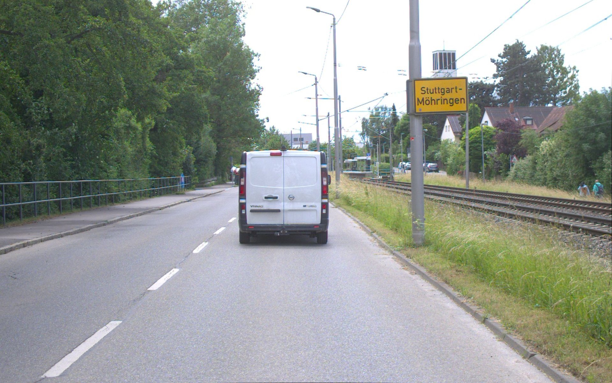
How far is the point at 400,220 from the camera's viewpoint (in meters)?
27.9

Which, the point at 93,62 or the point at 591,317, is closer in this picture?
the point at 591,317

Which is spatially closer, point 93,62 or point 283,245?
point 283,245

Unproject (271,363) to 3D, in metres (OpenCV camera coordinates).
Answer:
(-0.26, 1.39, 8.74)

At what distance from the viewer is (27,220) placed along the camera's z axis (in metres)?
32.0

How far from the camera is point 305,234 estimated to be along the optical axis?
21.3m

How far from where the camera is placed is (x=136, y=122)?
53.0 metres

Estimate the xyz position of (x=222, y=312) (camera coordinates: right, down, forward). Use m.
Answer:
(-0.89, 1.35, 11.91)

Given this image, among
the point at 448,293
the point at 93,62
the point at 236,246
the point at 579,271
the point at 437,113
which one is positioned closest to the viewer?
the point at 579,271

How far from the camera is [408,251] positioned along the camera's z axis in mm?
19743

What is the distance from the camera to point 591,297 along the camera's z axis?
994 cm

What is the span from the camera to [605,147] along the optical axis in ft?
237

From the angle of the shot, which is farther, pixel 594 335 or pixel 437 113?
pixel 437 113

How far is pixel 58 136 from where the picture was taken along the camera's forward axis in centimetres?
3922

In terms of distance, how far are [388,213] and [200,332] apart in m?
21.5

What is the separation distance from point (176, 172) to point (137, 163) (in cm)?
1890

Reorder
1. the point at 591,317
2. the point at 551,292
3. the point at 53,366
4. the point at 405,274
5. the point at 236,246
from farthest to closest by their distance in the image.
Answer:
the point at 236,246 → the point at 405,274 → the point at 551,292 → the point at 591,317 → the point at 53,366

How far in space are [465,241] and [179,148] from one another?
201 ft

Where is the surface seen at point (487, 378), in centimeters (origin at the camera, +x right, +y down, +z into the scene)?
(136, 141, 811)

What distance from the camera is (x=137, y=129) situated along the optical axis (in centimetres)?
5375

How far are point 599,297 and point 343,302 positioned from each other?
4.11 metres

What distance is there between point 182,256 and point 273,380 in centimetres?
1148

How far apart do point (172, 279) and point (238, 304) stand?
3298 millimetres
